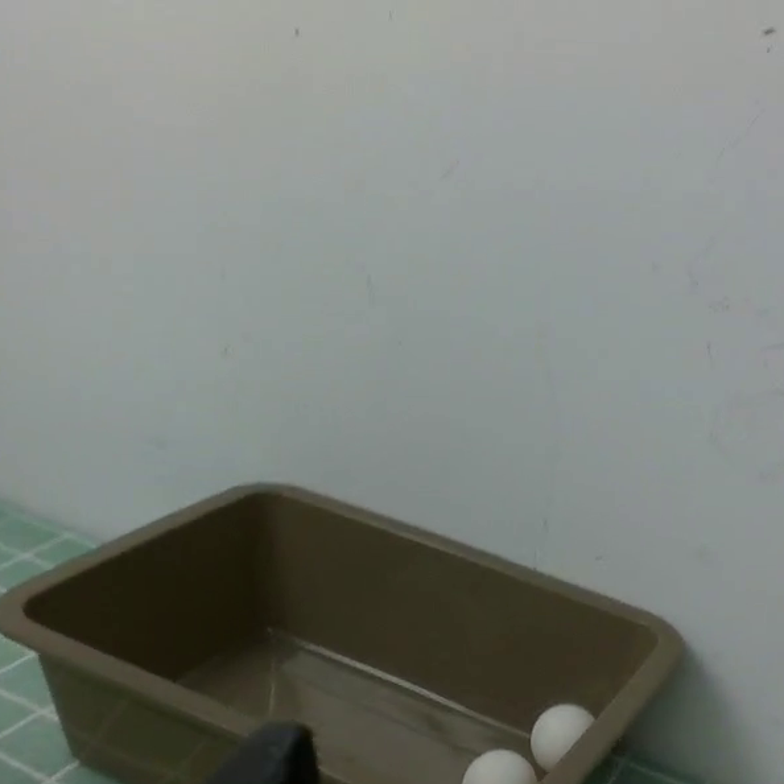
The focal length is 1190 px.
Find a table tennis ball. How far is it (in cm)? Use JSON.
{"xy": [553, 723], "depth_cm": 61.1}
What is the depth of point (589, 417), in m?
0.63
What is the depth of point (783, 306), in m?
0.58
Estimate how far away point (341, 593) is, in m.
0.70
